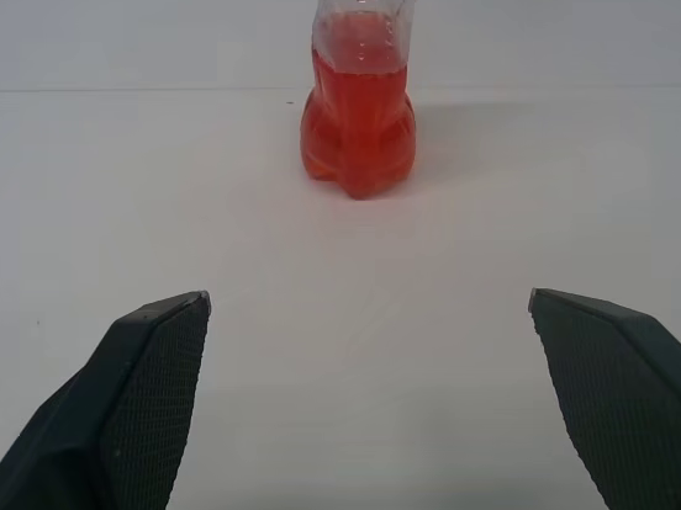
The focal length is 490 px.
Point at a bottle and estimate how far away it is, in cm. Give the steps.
Position in the image: (358, 117)
Opposite edges: (314, 75), (405, 81)
Size in pixels = √((405 - 314)² + (81 - 75)²) = 91 px
True size ≈ 4.0 cm
Depth = focal length · true size / size in pixels = 490 · 4.0 / 91 = 21.5 cm
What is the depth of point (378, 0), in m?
0.185
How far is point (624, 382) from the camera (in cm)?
7.2
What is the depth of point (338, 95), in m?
0.208
